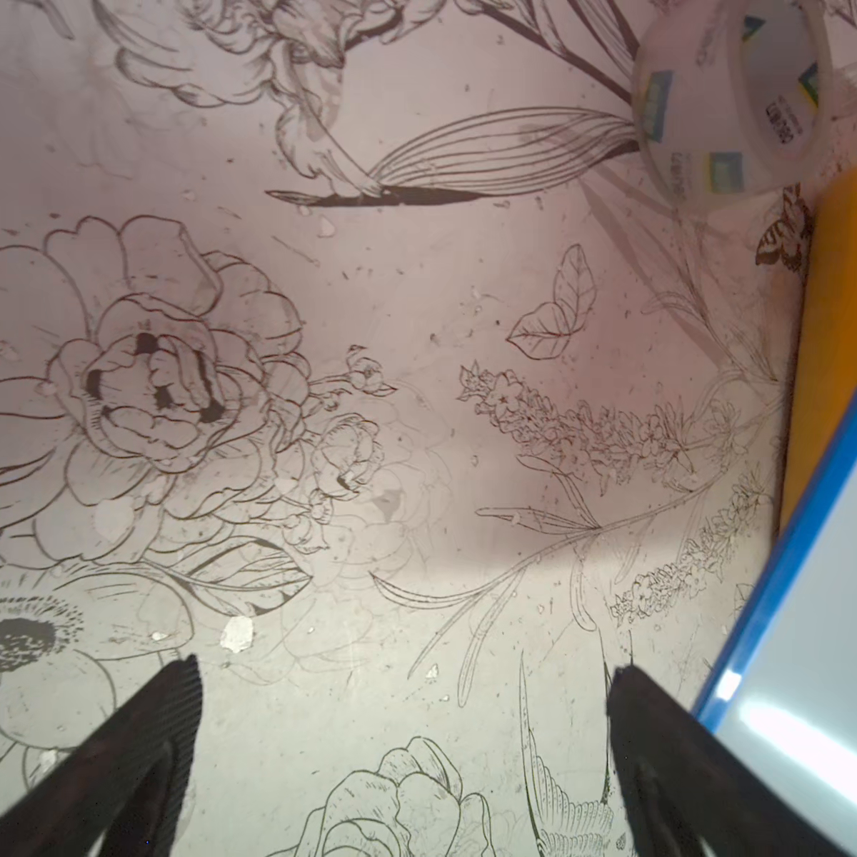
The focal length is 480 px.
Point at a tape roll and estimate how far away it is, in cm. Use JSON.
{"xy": [732, 63], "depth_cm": 21.9}
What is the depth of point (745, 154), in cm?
23.1
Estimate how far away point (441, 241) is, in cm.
20.8
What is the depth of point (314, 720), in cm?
18.8
